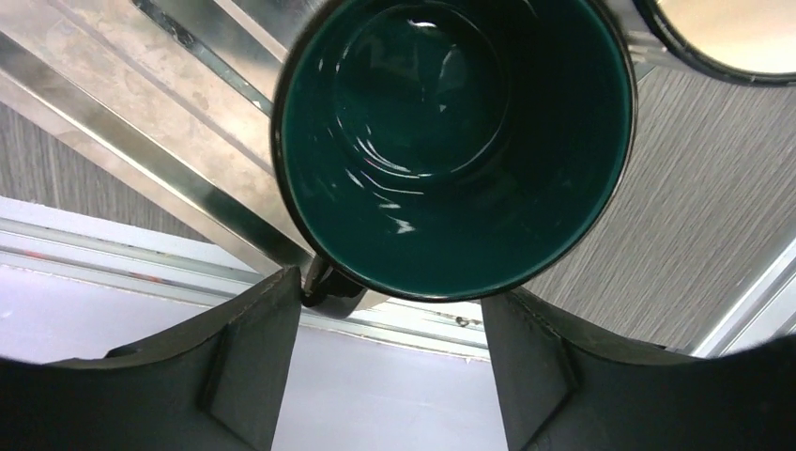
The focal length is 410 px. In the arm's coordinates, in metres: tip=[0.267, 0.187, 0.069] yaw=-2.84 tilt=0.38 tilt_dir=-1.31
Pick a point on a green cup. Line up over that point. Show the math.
Green cup: pixel (454, 116)
Spot straight below the gripper: (390, 209)
Gap right in the image ≈ 0.027 m
Gap up in the image ≈ 0.048 m
Image right, in the arm's axes = (cos(yaw), sin(yaw)) = (cos(-2.84), sin(-2.84)) = (-0.955, -0.297)
Image up, in the arm's axes = (-sin(yaw), cos(yaw)) = (0.297, -0.955)
Move = gap right × image right + gap up × image up = 0.027 × (-0.955, -0.297) + 0.048 × (0.297, -0.955) = (-0.012, -0.054) m
Goal = tip + move = (0.267, 0.187) + (-0.012, -0.054) = (0.255, 0.133) m
Length of the move = √((-0.012)² + (-0.054)²) = 0.055 m
Lined up to begin with (within 0.02 m)? 0.055 ≥ 0.02, so no
